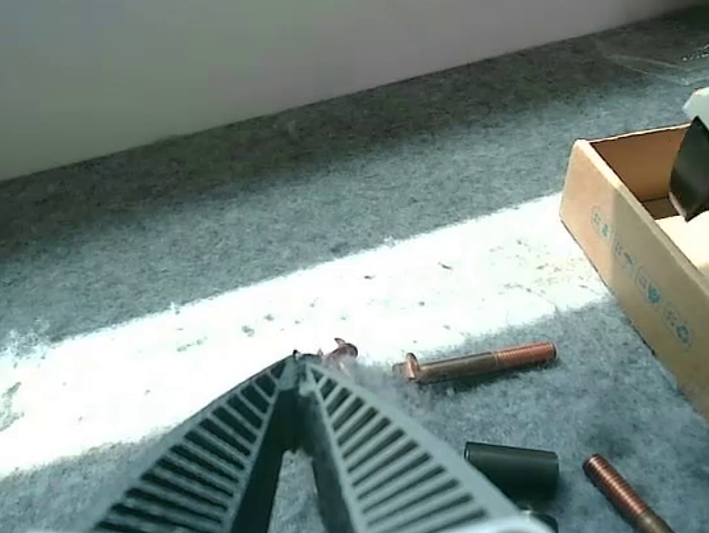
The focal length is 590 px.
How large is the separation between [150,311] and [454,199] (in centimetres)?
19.1

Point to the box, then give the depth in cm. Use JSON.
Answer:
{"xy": [650, 291], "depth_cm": 26.7}

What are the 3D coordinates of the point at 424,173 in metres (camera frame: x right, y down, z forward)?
(0.046, -0.061, 0.392)

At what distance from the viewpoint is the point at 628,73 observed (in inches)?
18.43

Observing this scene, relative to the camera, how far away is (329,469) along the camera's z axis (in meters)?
0.103

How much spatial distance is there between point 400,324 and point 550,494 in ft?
0.344

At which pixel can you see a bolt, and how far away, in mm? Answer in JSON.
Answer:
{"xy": [478, 362], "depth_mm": 266}

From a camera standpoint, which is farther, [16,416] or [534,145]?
[534,145]

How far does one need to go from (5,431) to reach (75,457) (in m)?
0.041

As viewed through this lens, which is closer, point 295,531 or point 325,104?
point 295,531

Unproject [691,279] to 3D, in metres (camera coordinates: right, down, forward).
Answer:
(0.132, 0.005, 0.238)

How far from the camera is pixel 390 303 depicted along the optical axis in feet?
1.012

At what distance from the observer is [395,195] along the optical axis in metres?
0.377

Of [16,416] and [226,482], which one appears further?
[16,416]

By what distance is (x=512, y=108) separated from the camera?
44.4cm

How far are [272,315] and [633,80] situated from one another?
0.337 m

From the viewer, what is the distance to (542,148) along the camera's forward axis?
0.402 metres

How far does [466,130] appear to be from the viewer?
1.398 ft

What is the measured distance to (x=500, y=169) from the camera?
0.390 m

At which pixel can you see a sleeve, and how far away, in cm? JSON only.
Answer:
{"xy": [512, 466], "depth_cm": 22.4}
